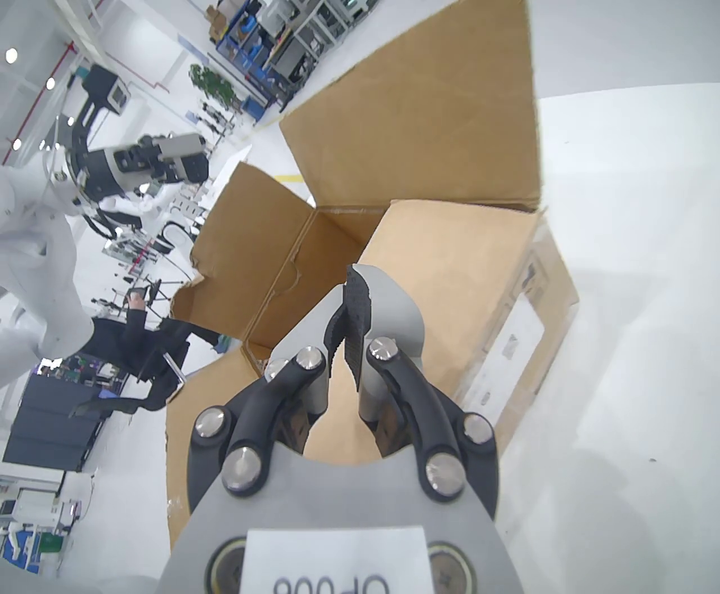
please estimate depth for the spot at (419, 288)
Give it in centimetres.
Looks like 20.1 centimetres.
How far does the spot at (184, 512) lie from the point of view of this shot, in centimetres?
20.8 centimetres from the camera.
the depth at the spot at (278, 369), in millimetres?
I'd say 83 millimetres.
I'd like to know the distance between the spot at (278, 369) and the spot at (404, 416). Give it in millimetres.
About 40 millimetres apart.
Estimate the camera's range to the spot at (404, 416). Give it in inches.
It's about 2.9 inches away.
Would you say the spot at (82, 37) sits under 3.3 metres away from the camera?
Nope
